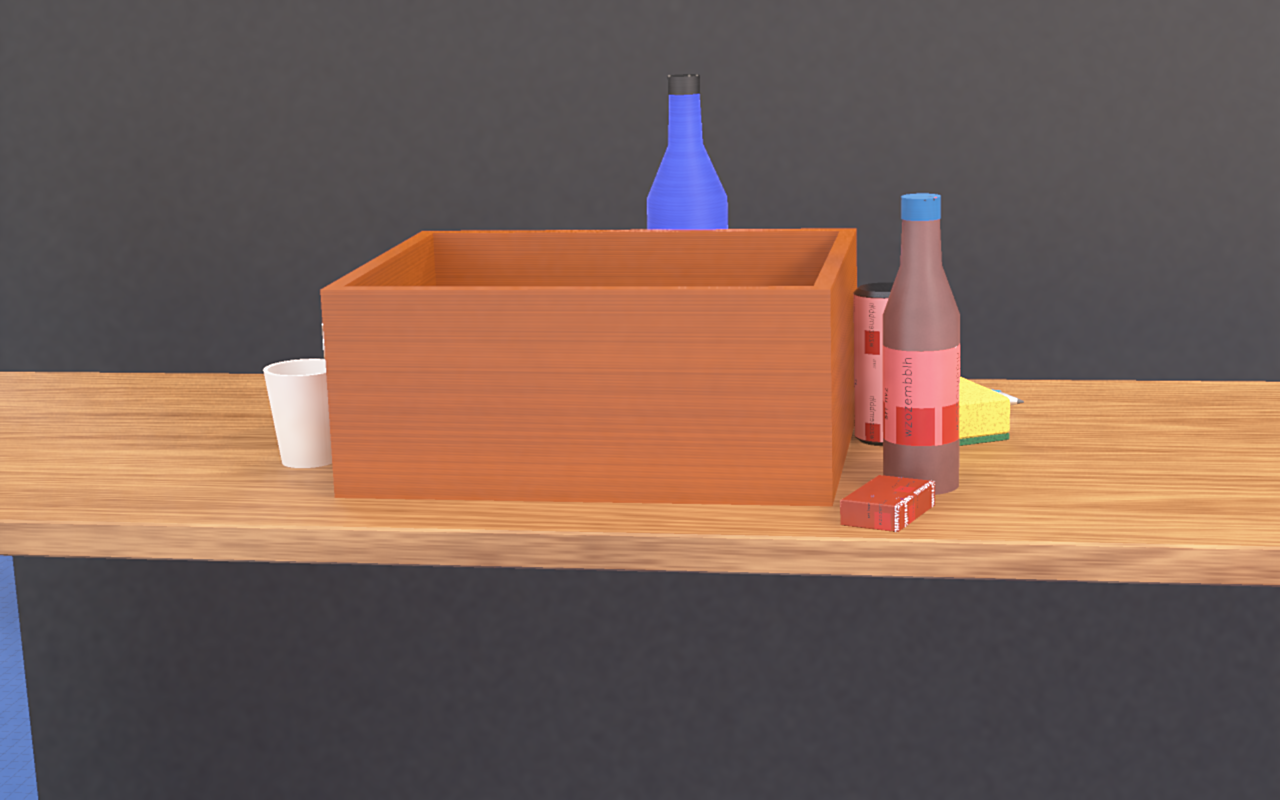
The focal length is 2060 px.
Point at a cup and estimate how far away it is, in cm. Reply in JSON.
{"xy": [300, 411], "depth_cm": 173.4}
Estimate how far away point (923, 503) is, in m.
1.559
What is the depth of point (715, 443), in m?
1.594
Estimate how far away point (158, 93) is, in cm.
233.1
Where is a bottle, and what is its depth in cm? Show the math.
Pixel: (921, 356)
Edge pixels: (921, 194), (921, 479)
Apparent size = 479 - 194 = 285 px
Real size ~ 22.1 cm
Distance from the camera = focal length * real size / apparent size = 2060 * 22.1 / 285 = 159.7 cm
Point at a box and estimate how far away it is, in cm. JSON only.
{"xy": [887, 503], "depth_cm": 152.2}
